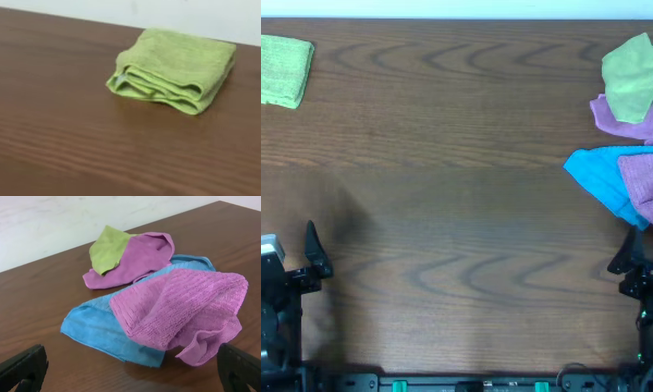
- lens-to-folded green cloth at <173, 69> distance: 46.2 centimetres
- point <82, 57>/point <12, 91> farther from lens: Point <82, 57>
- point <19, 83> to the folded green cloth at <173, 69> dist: 19.0 centimetres
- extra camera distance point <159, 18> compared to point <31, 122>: 24.2 centimetres
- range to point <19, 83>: 50.6 centimetres
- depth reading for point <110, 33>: 63.9 centimetres
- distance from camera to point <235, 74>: 51.5 centimetres
